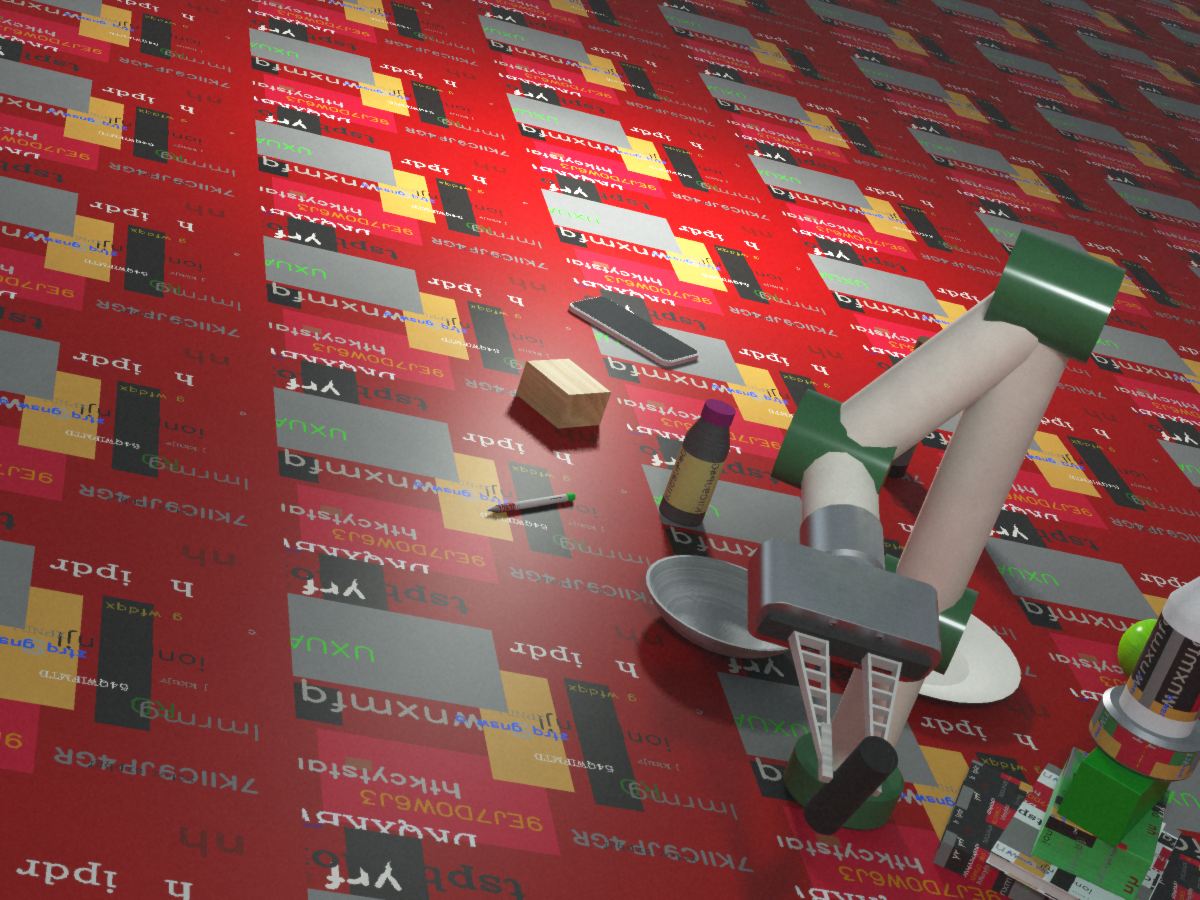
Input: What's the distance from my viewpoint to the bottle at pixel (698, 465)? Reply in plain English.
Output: About 2.09 m from the camera.
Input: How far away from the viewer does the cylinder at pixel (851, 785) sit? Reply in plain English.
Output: Maybe 1.38 m.
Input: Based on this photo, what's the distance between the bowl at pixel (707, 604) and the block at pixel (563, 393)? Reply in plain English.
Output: Approximately 0.33 m.
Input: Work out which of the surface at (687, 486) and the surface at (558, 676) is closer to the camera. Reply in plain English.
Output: Closer: the surface at (558, 676)
